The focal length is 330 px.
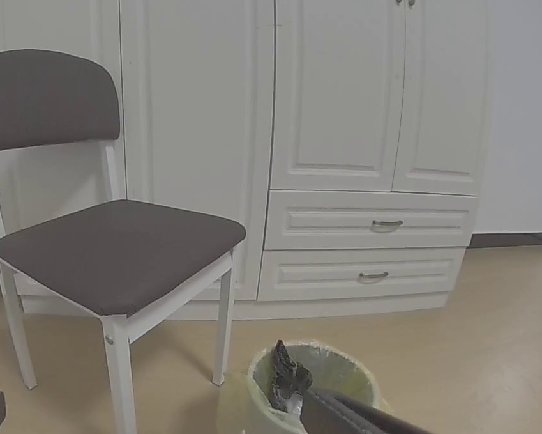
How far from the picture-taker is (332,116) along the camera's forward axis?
945 mm

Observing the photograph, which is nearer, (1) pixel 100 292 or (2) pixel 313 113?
(1) pixel 100 292

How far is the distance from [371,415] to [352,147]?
38.16 inches

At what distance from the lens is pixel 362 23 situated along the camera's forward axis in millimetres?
888

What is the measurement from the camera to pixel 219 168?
35.47 inches

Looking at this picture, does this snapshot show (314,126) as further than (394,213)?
No

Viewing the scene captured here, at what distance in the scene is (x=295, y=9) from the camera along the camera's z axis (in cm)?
82.6

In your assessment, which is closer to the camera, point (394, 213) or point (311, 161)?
point (311, 161)

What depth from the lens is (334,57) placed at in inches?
35.24

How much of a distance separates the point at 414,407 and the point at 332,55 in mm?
938

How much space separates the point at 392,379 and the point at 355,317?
31.2cm

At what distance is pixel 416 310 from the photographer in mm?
1284

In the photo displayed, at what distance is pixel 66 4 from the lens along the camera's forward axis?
647mm

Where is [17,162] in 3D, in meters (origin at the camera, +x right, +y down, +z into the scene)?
(-0.679, -0.162, 0.722)

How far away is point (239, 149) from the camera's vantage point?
0.901m

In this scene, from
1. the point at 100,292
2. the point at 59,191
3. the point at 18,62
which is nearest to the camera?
the point at 100,292

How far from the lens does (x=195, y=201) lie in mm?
911

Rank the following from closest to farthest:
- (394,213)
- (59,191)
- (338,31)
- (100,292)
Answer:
(100,292)
(59,191)
(338,31)
(394,213)

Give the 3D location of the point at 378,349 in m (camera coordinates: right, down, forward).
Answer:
(0.358, 0.405, 1.038)

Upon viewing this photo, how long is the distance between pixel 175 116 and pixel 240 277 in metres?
0.518

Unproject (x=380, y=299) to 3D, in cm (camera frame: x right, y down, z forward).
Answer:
(40.3, 28.5, 121.1)

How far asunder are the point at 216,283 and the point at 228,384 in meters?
0.498

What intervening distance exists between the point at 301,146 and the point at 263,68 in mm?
232
